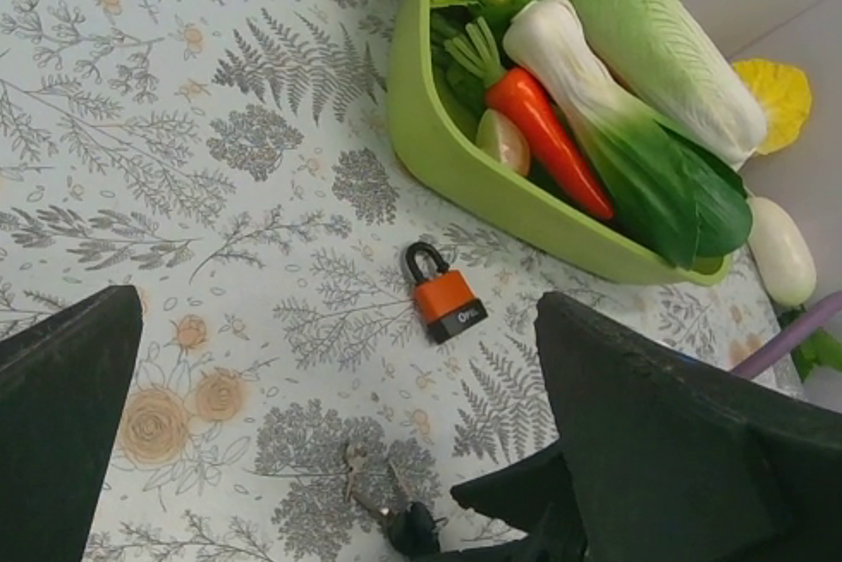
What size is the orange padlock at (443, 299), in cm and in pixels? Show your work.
Actual span ≈ 7.3 cm
Endpoints: (410, 244), (462, 331)
Span in pixels = √((462 - 410)² + (331 - 244)²) = 101 px
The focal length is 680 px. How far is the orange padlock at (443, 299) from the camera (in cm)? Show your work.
Distance = focal length · actual span / span in pixels = 680 · 7.3 / 101 = 49.1 cm
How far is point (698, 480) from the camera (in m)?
0.081
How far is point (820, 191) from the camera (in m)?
0.773
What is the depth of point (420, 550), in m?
0.399
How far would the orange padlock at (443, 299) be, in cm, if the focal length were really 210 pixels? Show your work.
Distance = focal length · actual span / span in pixels = 210 · 7.3 / 101 = 15.2 cm
